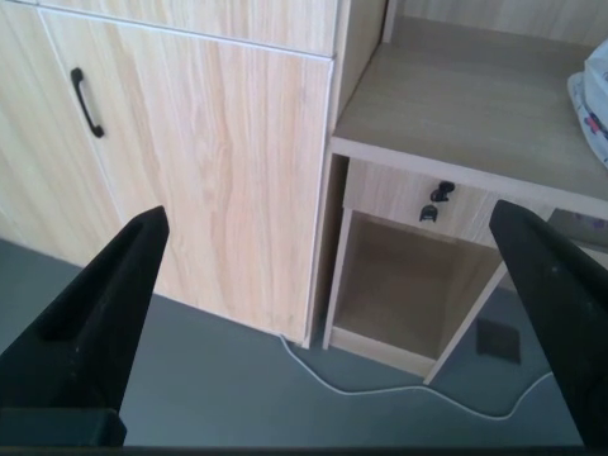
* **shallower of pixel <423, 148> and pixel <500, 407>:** pixel <423, 148>
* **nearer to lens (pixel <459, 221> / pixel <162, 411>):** pixel <459, 221>
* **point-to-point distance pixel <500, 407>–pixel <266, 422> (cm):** 53.5
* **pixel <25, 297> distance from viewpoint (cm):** 102.1
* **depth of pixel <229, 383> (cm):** 93.7
